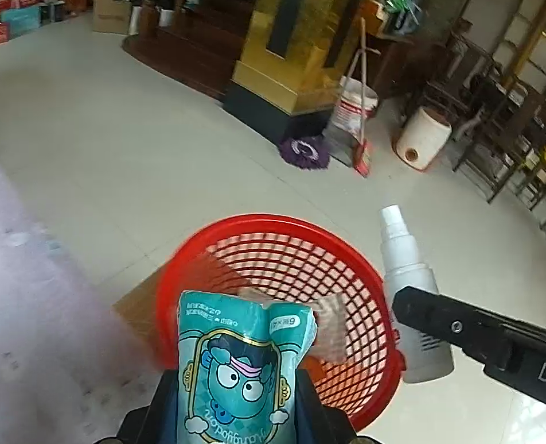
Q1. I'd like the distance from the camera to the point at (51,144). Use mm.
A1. 1508 millimeters.

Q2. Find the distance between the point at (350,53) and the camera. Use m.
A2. 1.853 meters.

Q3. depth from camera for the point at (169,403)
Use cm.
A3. 8.8 centimeters.

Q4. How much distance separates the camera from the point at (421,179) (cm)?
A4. 228.4 centimeters.

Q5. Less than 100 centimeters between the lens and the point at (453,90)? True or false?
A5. False.

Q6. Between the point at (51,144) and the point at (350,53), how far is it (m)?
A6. 1.674 meters.

